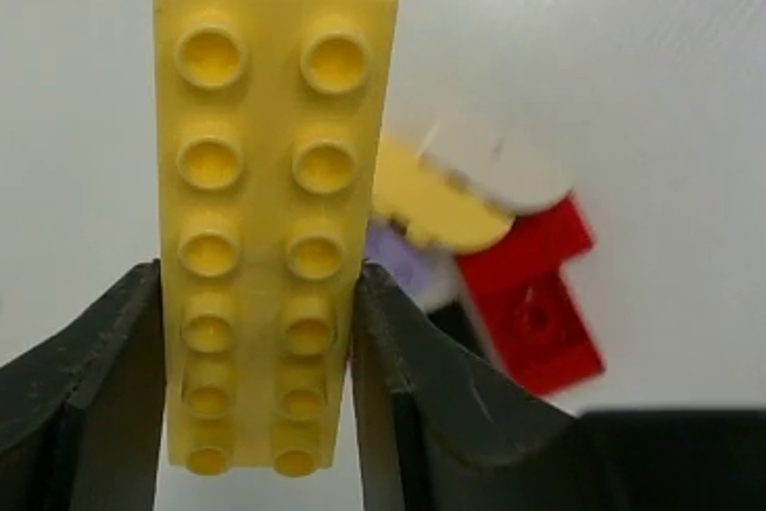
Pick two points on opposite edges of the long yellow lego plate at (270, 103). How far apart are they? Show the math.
Actual span: about 3.1 cm
Edge pixels: (160, 217), (369, 222)
Apparent span = sqrt((369 - 160)^2 + (222 - 217)^2) = 209 px
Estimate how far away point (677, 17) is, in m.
0.286
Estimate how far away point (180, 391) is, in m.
0.138
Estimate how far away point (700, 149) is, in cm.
28.7
